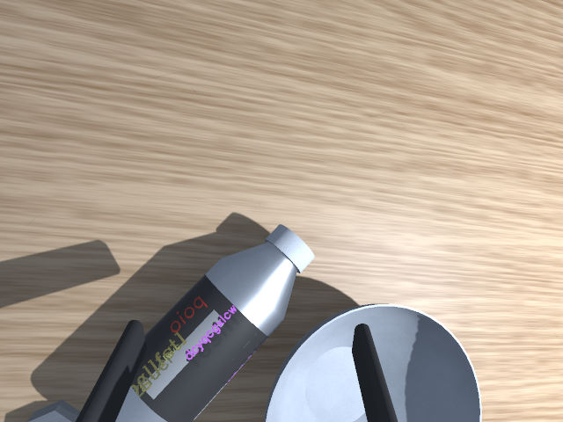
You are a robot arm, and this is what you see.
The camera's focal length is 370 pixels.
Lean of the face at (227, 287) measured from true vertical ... 54°
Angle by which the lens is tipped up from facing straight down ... 15°
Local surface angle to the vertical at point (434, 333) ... 22°
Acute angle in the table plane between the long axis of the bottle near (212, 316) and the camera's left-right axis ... 45°
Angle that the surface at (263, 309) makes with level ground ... 14°
